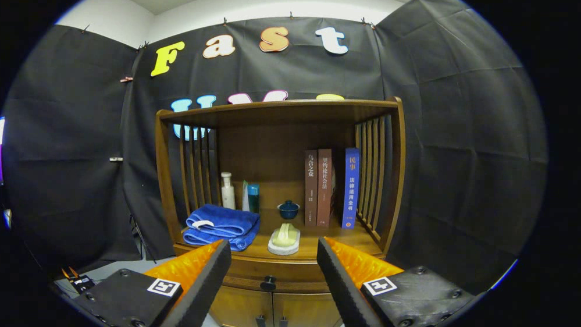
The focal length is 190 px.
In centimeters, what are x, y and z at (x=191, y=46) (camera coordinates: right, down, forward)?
(-66.1, -93.6, 94.4)

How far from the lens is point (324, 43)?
0.97 m

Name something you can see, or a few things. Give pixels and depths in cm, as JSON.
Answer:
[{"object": "teal box", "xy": [251, 198], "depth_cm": 59.8}, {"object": "drawer", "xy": [270, 274], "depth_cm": 37.6}, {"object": "countertop", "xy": [312, 239], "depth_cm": 47.6}, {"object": "white bottle", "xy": [228, 190], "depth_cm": 60.4}, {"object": "folded blue towel", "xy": [221, 226], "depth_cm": 43.8}, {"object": "small dark blue lidded cup", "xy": [288, 209], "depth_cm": 60.5}]

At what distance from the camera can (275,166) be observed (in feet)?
2.33

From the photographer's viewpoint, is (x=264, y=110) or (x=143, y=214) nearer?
(x=264, y=110)

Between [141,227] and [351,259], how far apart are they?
1568mm

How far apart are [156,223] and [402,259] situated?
169.0 cm

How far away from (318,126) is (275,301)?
0.67 metres

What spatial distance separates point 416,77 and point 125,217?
219.7cm

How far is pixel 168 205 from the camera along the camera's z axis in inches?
15.75

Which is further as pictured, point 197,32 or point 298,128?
point 197,32

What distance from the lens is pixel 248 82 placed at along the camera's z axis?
0.99 metres

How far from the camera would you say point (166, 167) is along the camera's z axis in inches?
15.80

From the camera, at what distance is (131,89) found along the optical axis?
3.055 ft

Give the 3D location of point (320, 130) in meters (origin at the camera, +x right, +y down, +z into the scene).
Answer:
(0.110, -0.137, 0.683)

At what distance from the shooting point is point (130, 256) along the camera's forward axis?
954 millimetres

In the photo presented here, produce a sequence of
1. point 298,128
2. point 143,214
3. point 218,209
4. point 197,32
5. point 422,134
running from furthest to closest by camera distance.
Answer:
point 143,214
point 197,32
point 422,134
point 298,128
point 218,209

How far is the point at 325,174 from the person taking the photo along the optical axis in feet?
1.75
